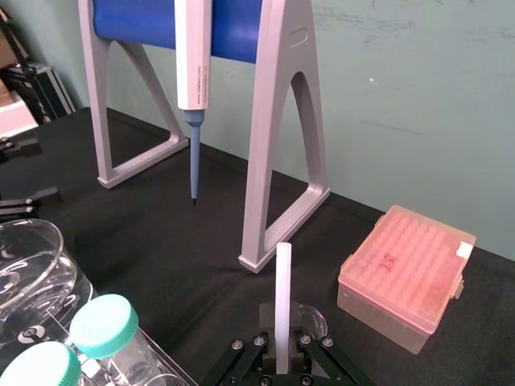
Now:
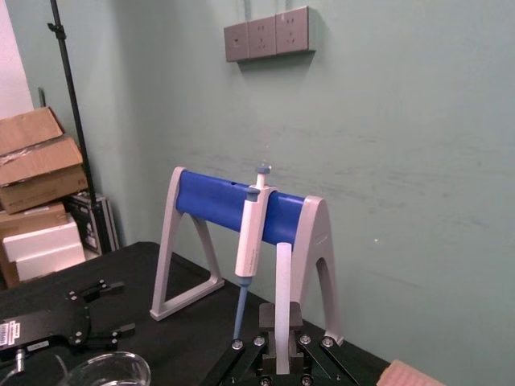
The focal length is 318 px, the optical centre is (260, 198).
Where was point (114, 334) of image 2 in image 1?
[28, 201]
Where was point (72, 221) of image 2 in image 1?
[19, 100]
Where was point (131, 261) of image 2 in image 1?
[76, 129]
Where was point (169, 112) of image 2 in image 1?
out of view
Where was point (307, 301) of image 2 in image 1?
[290, 163]
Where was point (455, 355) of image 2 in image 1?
[448, 204]
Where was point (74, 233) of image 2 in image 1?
[25, 114]
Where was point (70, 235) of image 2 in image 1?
[21, 116]
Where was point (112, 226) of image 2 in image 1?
[68, 103]
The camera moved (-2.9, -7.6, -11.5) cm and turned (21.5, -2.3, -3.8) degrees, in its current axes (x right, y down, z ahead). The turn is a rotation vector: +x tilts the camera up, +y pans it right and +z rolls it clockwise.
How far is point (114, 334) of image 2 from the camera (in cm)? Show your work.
Match in image 1: (28, 201)
Lens distortion: small
Corrected for the turn = (28, 201) rotated by (-21.5, 2.3, 3.8) degrees = (29, 308)
Shift in x = 29 - 114 = -85 px
Pixels from centre = 29 - 260 = -231 px
Depth = (focal length * move right - pixels from centre * move ahead) / shift = (318 * (-2.9) - (-231) * (-11.5)) / (-85) = (-922.2 - 2656.5) / (-85) = -3578.7 / (-85) = 42.1 cm
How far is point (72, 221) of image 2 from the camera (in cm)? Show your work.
Match in image 1: (19, 100)
Lens distortion: small
Corrected for the turn = (19, 100) rotated by (-21.5, 2.3, 3.8) degrees = (52, 209)
Shift in x = 52 - 72 = -20 px
Pixels from centre = 52 - 260 = -208 px
Depth = (focal length * move right - pixels from centre * move ahead) / shift = (318 * (-2.9) - (-208) * (-11.5)) / (-20) = (-922.2 - 2392) / (-20) = -3314.2 / (-20) = 165.7 cm
